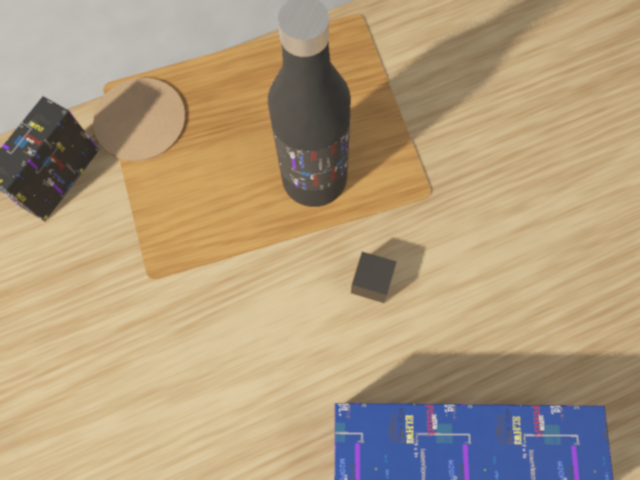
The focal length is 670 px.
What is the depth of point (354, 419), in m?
0.48
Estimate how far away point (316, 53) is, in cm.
40.3
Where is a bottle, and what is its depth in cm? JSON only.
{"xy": [309, 108], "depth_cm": 45.0}
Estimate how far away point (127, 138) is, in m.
0.62
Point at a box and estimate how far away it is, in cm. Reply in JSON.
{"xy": [44, 158], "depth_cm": 55.6}
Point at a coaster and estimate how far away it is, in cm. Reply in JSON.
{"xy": [139, 119], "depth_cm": 62.8}
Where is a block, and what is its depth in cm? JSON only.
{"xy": [373, 277], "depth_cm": 55.1}
